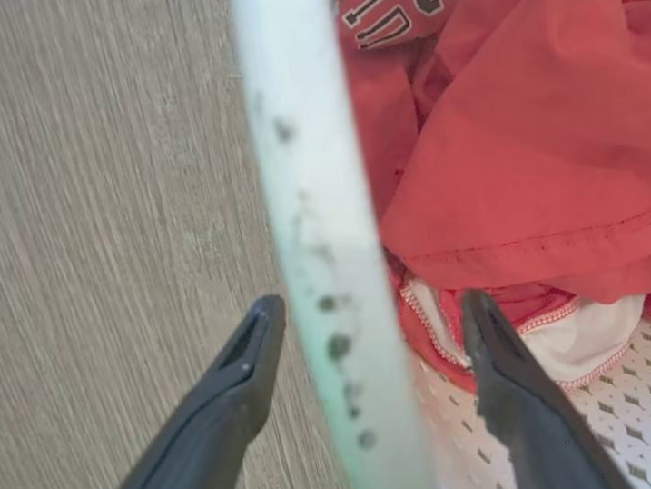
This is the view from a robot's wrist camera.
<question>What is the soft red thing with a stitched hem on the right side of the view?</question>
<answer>It is a piece of red clothing.</answer>
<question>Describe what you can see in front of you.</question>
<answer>Red fabric items, one with some lettering and another with white parts, are piled in a white container with small holes. The container's blurry pale rim, marked with dark spots, runs between my two dark gripper fingers. To the left is a greyish-brown surface with a wood-grain look.</answer>
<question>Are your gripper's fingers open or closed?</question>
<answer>Open</answer>
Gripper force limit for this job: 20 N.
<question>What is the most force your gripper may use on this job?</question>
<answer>20 N</answer>
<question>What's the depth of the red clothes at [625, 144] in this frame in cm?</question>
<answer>11.4</answer>
